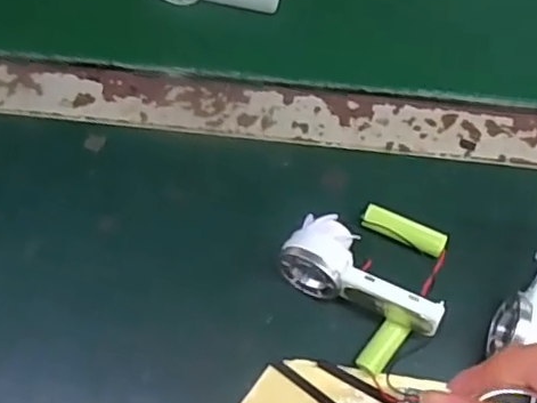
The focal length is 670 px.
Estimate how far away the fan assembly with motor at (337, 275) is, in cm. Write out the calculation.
Opposite edges: (299, 227), (431, 336)
True size ≈ 9.6 cm
Apparent size = √((431 - 299)² + (336 - 227)²) = 171 px
Distance from the camera = focal length × true size / apparent size = 670 × 9.6 / 171 = 37.6 cm
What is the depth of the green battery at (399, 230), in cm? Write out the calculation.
Opposite edges: (363, 212), (445, 248)
True size ≈ 5.4 cm
Apparent size = √((445 - 363)² + (248 - 212)²) = 90 px
Distance from the camera = focal length × true size / apparent size = 670 × 5.4 / 90 = 40.2 cm
